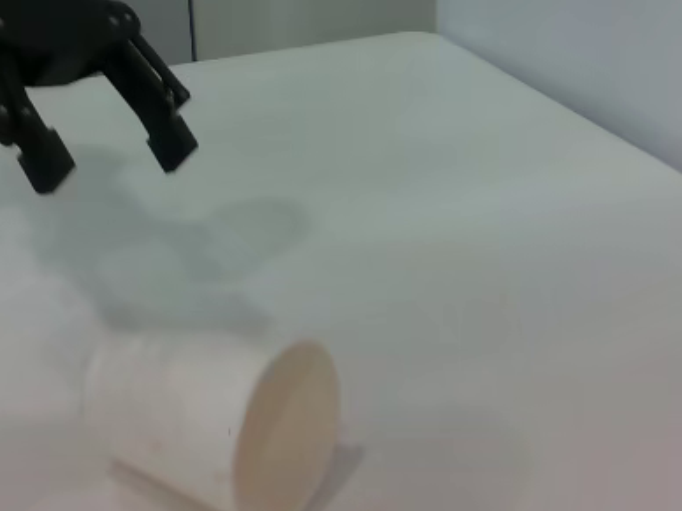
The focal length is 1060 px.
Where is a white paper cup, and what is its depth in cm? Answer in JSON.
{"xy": [229, 420], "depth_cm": 41.8}
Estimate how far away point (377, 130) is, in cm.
83.2
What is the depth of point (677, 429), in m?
0.50
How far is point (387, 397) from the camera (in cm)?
52.7
